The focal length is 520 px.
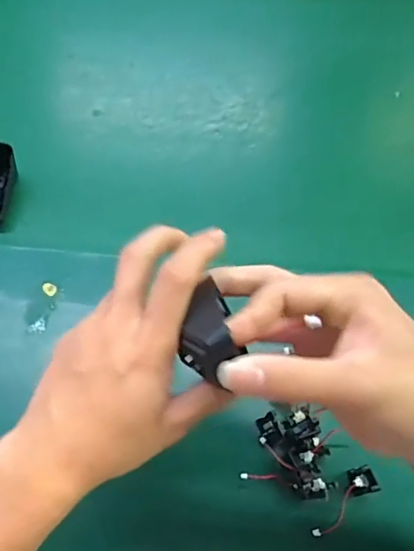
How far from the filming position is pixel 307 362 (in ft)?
0.77

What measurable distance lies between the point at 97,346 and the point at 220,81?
1.318 ft

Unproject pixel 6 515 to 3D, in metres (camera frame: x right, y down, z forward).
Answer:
(-0.097, 0.116, 0.225)

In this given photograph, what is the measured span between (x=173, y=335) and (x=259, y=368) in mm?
49

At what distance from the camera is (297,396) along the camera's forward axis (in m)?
0.23

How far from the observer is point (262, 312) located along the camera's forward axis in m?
0.26

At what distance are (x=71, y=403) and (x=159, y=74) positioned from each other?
1.464 feet

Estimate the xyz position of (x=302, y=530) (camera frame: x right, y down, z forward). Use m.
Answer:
(0.074, 0.198, 0.384)

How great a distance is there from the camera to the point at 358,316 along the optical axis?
0.26m

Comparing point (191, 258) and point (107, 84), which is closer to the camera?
point (191, 258)

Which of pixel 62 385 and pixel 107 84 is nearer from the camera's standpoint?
pixel 62 385

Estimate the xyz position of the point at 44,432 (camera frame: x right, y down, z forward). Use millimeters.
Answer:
(-82, 79, 244)

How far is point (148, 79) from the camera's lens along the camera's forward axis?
59.9cm

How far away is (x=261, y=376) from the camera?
235 mm

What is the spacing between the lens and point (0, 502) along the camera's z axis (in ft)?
0.75

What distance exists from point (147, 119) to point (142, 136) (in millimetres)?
32

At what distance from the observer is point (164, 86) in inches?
23.25

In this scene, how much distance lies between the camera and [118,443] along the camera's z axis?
0.25m

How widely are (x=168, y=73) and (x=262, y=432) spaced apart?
397 millimetres

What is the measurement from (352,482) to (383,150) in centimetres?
38.4

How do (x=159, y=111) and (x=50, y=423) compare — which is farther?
(x=159, y=111)
